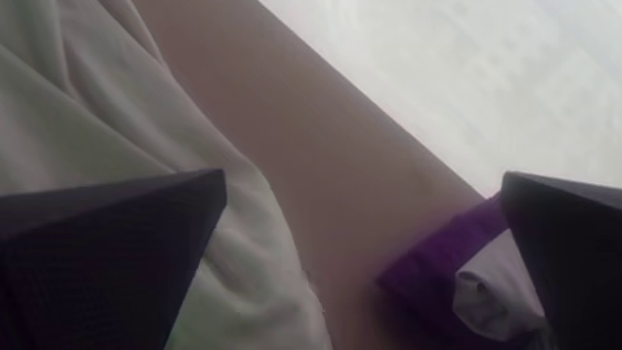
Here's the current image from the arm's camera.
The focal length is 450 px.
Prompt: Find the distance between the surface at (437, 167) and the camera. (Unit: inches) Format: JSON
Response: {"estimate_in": 19}

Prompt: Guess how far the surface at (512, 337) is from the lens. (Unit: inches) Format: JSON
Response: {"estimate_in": 13}

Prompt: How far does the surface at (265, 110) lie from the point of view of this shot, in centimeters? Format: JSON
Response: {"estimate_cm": 42}

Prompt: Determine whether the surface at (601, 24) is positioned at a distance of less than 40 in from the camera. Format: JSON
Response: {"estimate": true}

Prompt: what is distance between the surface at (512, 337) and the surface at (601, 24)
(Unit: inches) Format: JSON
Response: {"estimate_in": 17}

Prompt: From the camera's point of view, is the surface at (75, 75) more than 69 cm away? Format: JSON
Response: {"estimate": false}

